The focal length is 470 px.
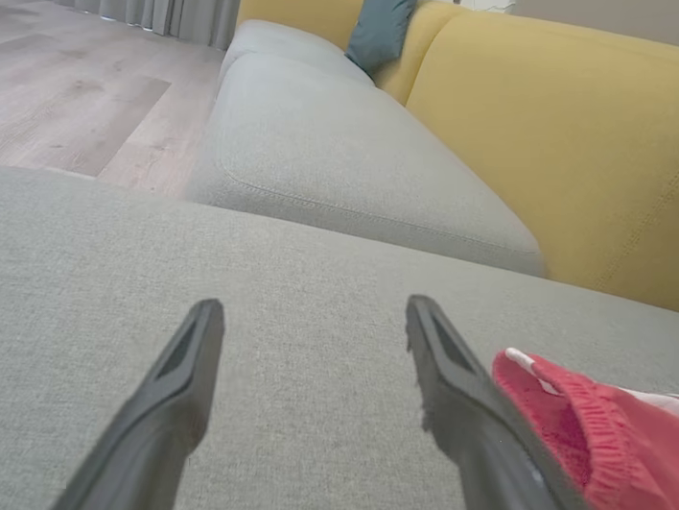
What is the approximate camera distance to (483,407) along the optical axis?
0.07 meters

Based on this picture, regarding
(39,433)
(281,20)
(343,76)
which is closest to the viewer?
(39,433)

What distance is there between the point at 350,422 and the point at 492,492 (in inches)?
7.73

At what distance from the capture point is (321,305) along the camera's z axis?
1.111 feet

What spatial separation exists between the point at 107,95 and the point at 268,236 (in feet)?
5.61

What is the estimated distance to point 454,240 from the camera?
0.70 metres

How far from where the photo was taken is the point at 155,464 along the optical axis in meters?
0.06

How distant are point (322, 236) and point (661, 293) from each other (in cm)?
57.9

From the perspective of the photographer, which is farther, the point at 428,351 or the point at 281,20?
the point at 281,20

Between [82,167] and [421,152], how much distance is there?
0.90 metres

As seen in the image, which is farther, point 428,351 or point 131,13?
point 131,13

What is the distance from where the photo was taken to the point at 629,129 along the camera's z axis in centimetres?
72.9

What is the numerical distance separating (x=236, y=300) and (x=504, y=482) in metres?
0.27

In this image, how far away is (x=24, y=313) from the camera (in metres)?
0.25

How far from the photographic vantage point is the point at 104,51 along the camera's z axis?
93.67 inches

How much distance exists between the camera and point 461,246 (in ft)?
2.31

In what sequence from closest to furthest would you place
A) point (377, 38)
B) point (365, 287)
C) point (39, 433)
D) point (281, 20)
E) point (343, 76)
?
point (39, 433) < point (365, 287) < point (343, 76) < point (377, 38) < point (281, 20)

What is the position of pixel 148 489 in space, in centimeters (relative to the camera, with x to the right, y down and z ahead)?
(-2.6, 3.2, 6.1)

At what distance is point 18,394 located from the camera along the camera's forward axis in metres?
0.21

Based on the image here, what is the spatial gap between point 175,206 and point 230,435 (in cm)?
27.2

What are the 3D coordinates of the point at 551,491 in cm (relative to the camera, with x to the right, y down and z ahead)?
(2.8, 3.2, 6.3)

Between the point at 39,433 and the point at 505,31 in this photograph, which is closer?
the point at 39,433

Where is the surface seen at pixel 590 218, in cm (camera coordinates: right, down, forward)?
(39.3, -5.7, 75.8)
